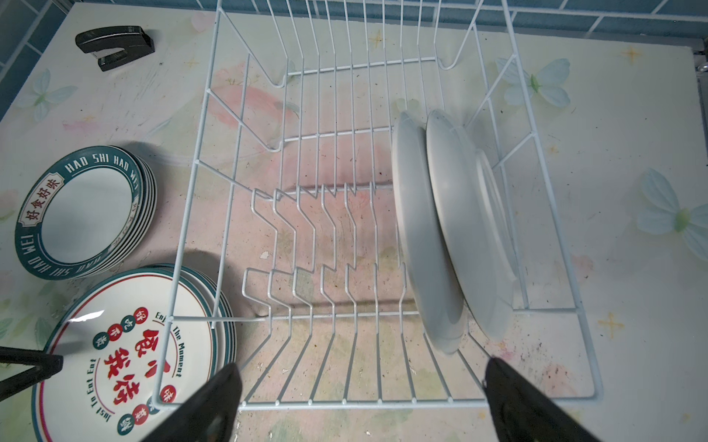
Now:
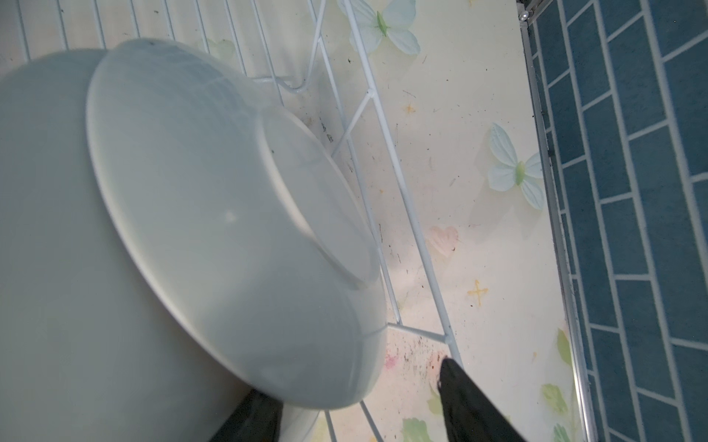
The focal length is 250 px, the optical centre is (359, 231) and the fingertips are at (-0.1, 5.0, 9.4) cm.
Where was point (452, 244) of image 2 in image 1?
[585, 271]
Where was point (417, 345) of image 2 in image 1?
[535, 351]
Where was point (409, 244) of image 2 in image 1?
[538, 262]
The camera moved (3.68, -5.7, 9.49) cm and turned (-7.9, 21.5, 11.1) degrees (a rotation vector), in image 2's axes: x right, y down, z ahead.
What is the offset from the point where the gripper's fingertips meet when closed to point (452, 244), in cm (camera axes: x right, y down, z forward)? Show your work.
In image 1: (585, 271)
Lens distortion: small
Without the rotation = (585, 271) rotated by (7.9, -21.5, -11.1) degrees = (453, 204)
Parallax in y = 204 - 244 = -40 px
Pixels from centre = 204 - 231 = -27 px
Depth = (focal length × move down - pixels from centre × move ahead) / parallax = (250 × (-5.7) - (-27) × 9.49) / (-40) = (-1425 - (-256.23)) / (-40) = -1168.77 / (-40) = 29.2 cm
Right of the camera = (x - centre x) × depth / focal length = (452 - 359) × 29.2 / 250 = 10.9 cm
Down from the camera = (y - centre y) × depth / focal length = (244 - 231) × 29.2 / 250 = 1.5 cm
From the fingertips = (right, down, depth) - fingertips = (10.9, 1.5, 29.2) - (-0.1, 5.0, 9.4) = (11.0, -3.5, 19.8) cm
If I closed now, would that point be between the fingertips? no
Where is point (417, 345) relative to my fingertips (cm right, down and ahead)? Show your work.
In image 1: (535, 351)
Lens distortion: small
Without the rotation = (535, 351) rotated by (7.9, -21.5, -11.1) degrees = (428, 275)
Parallax in y = 275 - 345 = -70 px
Pixels from centre = 275 - 231 = 44 px
Depth = (focal length × move down - pixels from centre × move ahead) / parallax = (250 × (-5.7) - 44 × 9.49) / (-70) = (-1425 - 417.56) / (-70) = -1842.56 / (-70) = 26.3 cm
Right of the camera ≈ 6.1 cm
Down from the camera ≈ 11.3 cm
From the fingertips = (right, down, depth) - fingertips = (6.1, 11.3, 26.3) - (-0.1, 5.0, 9.4) = (6.2, 6.3, 16.9) cm
If I closed now, would that point be between the fingertips? no
